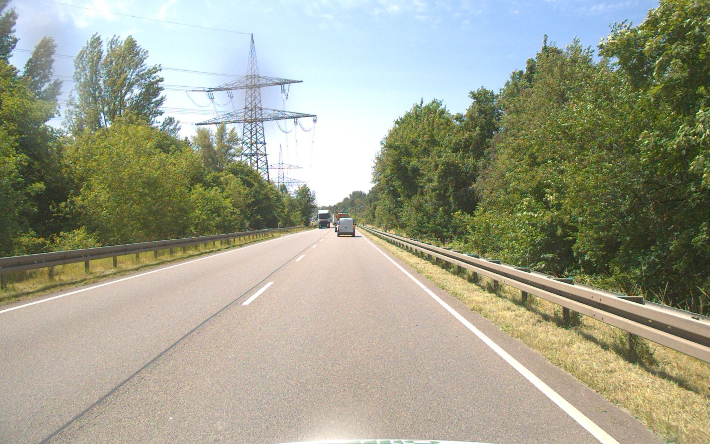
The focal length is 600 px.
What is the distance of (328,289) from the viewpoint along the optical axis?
1335 cm

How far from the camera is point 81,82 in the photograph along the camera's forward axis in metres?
56.7

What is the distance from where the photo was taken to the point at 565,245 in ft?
58.3

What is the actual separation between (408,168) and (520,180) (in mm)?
30863

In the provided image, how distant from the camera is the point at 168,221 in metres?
36.4

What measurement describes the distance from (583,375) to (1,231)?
55.9 feet

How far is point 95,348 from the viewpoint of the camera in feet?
23.2

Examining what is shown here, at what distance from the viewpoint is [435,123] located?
179 feet

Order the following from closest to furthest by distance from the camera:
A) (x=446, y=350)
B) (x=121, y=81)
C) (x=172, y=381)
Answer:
(x=172, y=381)
(x=446, y=350)
(x=121, y=81)

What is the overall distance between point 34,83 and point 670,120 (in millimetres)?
37929

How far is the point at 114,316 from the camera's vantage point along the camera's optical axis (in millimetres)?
9438

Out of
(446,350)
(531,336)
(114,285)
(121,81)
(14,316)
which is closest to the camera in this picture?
(446,350)

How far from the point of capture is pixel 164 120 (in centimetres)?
6019

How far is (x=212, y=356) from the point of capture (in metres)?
6.69

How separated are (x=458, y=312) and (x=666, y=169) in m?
5.50

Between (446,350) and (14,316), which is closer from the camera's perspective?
(446,350)

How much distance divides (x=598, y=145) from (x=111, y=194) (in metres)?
21.2

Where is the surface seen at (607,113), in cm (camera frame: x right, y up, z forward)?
(545, 219, 1316)

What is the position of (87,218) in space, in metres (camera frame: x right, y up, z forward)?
(-12.58, 0.00, 27.52)

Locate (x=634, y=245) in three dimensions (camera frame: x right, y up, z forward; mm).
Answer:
(6649, -619, 14493)

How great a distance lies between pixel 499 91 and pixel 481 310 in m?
28.4

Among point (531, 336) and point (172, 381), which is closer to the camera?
point (172, 381)

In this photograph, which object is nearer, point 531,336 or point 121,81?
point 531,336
